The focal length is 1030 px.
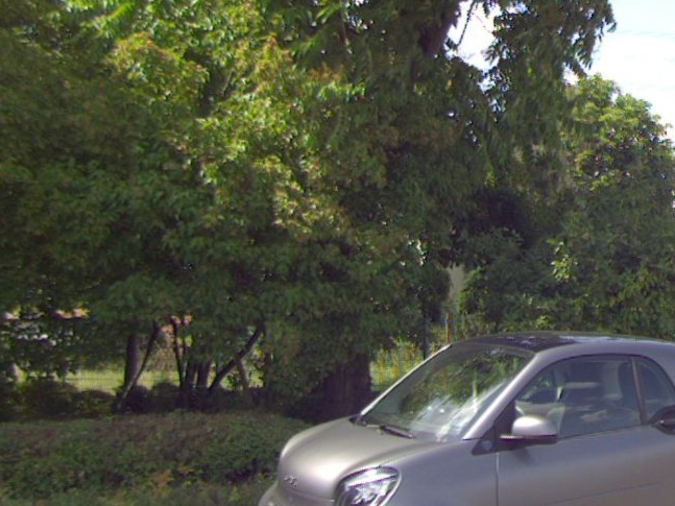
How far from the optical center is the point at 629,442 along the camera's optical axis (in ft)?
17.6

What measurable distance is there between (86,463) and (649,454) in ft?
16.8

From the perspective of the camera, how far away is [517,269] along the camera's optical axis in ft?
33.5

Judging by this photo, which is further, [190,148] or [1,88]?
[1,88]

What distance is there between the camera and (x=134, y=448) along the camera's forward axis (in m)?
9.05

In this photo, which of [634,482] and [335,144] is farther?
[335,144]

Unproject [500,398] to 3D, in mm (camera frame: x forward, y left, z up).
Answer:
(5165, -828, -709)

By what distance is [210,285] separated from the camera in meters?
9.82

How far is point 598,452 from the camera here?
17.2 ft

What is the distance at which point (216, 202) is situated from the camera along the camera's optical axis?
30.8ft

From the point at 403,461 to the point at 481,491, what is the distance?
16.2 inches

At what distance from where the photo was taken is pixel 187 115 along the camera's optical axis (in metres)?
10.3

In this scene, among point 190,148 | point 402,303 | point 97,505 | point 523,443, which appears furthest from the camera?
point 402,303

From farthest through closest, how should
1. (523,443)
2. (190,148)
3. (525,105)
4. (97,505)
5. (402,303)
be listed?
1. (525,105)
2. (402,303)
3. (190,148)
4. (97,505)
5. (523,443)

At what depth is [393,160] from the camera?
10.6 metres

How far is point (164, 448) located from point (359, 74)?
12.5 ft

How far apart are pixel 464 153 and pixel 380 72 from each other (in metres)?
1.54

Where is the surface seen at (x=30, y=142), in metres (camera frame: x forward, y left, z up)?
(10.33, 2.74, 0.96)

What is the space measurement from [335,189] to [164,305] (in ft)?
8.58

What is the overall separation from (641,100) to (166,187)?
1703 inches

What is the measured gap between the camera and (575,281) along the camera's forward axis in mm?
9824

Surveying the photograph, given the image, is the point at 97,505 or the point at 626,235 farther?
the point at 626,235

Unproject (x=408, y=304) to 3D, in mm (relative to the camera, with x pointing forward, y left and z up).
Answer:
(10487, -739, -493)
